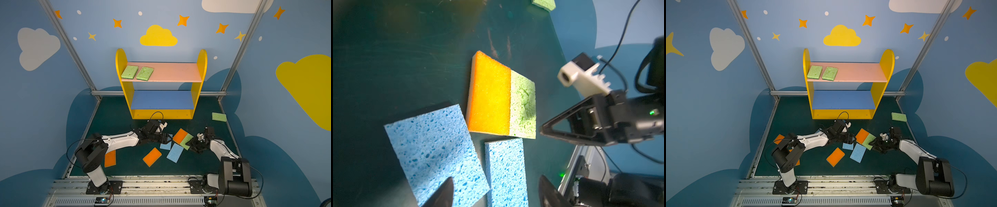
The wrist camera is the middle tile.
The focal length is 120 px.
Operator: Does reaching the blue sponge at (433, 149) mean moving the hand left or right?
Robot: Should be left.
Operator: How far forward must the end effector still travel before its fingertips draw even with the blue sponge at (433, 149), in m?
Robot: It's 0.038 meters.
